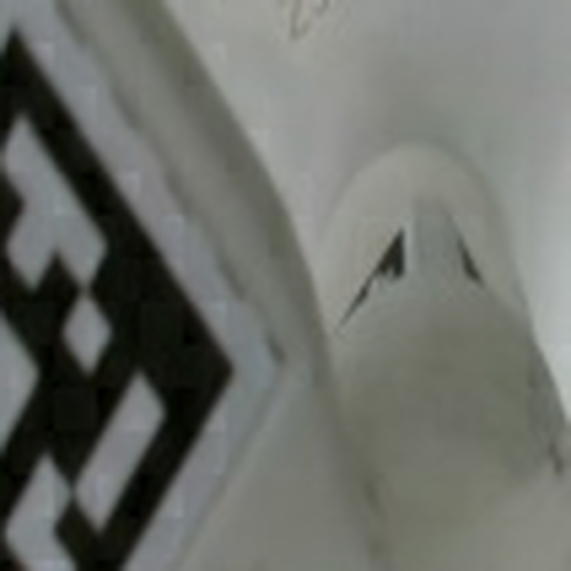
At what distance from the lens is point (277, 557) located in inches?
2.47

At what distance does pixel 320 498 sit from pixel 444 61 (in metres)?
0.113

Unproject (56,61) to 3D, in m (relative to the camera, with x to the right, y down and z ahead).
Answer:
(-0.014, -0.008, 0.058)

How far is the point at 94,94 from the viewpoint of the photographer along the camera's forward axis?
5.8 cm

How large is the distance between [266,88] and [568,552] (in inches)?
4.52

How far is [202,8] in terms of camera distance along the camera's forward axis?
0.168 m

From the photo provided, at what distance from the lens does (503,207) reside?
16.9cm

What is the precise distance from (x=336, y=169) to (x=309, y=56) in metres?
0.013

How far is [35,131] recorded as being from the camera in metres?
0.059

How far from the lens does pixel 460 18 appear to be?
164 millimetres

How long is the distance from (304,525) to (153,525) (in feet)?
0.035

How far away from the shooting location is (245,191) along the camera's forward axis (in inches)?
2.45

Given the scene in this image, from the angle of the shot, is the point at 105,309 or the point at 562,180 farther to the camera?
the point at 562,180

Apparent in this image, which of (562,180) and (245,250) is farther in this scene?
(562,180)

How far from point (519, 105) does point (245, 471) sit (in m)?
0.119

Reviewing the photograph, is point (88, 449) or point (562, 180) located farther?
point (562, 180)

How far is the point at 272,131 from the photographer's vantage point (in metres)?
0.171

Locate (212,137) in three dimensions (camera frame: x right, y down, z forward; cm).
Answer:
(-0.5, -0.6, 6.2)

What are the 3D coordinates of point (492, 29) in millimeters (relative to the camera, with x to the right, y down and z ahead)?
(40, -28, 164)

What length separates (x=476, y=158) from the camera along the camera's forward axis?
0.552ft

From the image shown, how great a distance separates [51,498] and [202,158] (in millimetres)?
17
